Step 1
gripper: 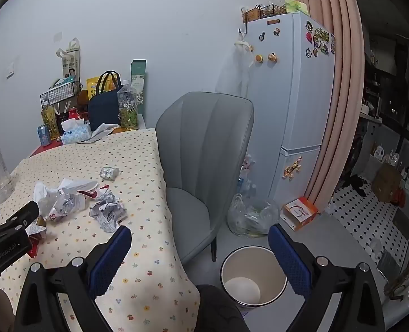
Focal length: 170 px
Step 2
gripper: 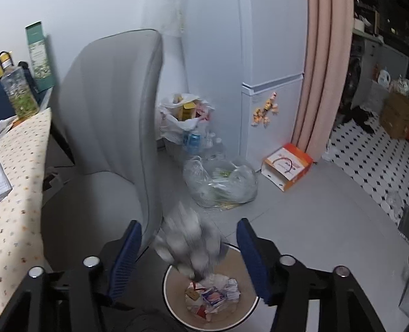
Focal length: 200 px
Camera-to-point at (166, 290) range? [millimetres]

433 mm.

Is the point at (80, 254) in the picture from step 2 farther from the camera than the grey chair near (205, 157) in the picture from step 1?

No.

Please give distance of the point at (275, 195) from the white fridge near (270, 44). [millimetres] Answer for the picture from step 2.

795 mm.

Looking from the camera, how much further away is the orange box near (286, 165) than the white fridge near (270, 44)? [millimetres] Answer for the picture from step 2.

423 mm.

